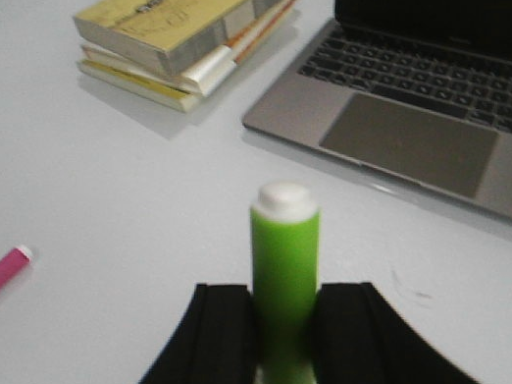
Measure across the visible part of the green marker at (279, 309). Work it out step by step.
Real size ≈ 1.2 cm
Opposite edges: (256, 309), (312, 309)
Apparent size = 312 - 256 = 56 px
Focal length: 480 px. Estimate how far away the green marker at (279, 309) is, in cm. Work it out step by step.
Depth = focal length · real size / apparent size = 480 · 1.2 / 56 = 10.3 cm
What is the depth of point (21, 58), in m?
0.585
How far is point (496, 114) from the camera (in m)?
0.446
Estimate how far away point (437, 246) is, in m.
0.367
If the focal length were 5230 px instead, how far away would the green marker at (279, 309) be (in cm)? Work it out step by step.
Depth = focal length · real size / apparent size = 5230 · 1.2 / 56 = 112.1 cm
